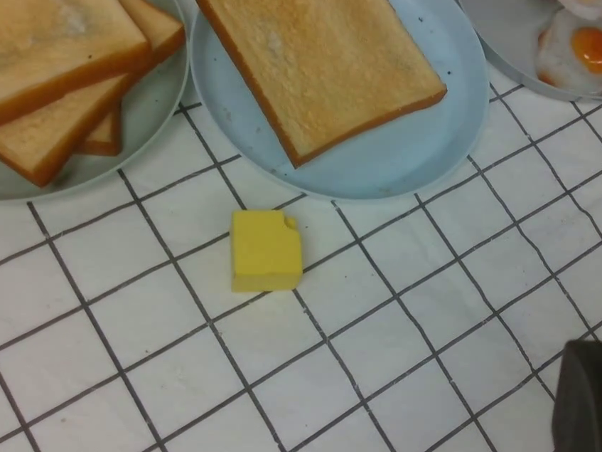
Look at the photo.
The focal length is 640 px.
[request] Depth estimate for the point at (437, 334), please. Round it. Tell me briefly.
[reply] Somewhere near 0.36 meters.
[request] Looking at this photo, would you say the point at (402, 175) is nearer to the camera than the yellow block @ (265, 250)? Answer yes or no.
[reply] no
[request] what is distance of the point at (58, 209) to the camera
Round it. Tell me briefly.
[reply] That's 0.35 meters.
